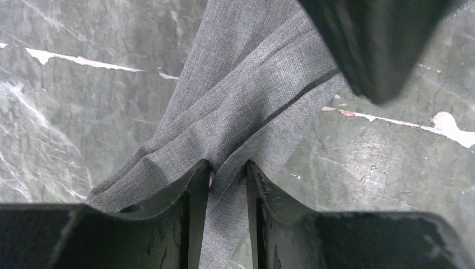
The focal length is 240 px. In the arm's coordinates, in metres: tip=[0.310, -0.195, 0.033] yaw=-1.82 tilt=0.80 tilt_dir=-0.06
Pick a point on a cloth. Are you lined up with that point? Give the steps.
Cloth: pixel (252, 101)
Going straight down, the gripper lands at: (227, 164)
Error right in the picture ≈ 0.016 m
Error up in the picture ≈ 0.038 m
Picture right, in the arm's axes = (cos(yaw), sin(yaw)) = (cos(-1.82), sin(-1.82)) = (-0.247, -0.969)
Picture up, in the arm's axes = (-sin(yaw), cos(yaw)) = (0.969, -0.247)
Move = error right × picture right + error up × picture up = 0.016 × (-0.247, -0.969) + 0.038 × (0.969, -0.247) = (0.033, -0.025) m
Target = tip + move = (0.310, -0.195) + (0.033, -0.025) = (0.343, -0.220) m
Length of the move = √(0.033² + (-0.025)²) = 0.041 m
Lined up (within 0.02 m)? 0.041 ≥ 0.02, so no
